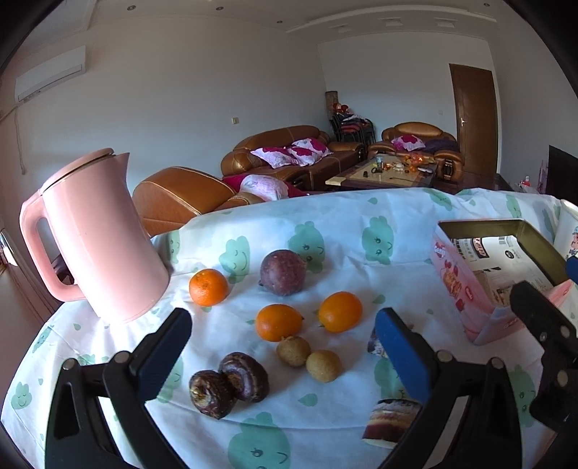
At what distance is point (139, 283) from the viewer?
0.243 m

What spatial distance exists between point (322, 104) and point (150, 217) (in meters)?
3.899

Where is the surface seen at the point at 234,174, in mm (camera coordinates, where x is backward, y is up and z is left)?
(-2349, 812, 532)

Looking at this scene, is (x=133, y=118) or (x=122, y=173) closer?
(x=122, y=173)

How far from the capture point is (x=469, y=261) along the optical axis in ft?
0.689

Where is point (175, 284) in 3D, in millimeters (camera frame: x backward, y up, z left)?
(-289, -54, 154)

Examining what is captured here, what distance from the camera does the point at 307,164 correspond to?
2.399 m

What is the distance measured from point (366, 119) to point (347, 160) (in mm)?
1621

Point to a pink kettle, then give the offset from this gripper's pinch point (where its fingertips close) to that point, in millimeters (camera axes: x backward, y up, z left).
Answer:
(94,238), offset (-56, 44, 216)

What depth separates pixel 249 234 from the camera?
0.290 metres

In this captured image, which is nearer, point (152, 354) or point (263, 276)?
point (152, 354)

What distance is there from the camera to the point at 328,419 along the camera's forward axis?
0.387ft

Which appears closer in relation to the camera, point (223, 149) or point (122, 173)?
point (122, 173)

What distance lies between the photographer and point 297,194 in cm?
147.5

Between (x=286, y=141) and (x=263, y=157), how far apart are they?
2.347 ft

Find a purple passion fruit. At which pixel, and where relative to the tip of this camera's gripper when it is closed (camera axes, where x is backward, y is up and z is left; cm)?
[283,272], offset (-8.6, 0.9, -0.1)

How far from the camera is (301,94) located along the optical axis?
3181 mm

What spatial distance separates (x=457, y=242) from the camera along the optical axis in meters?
0.231
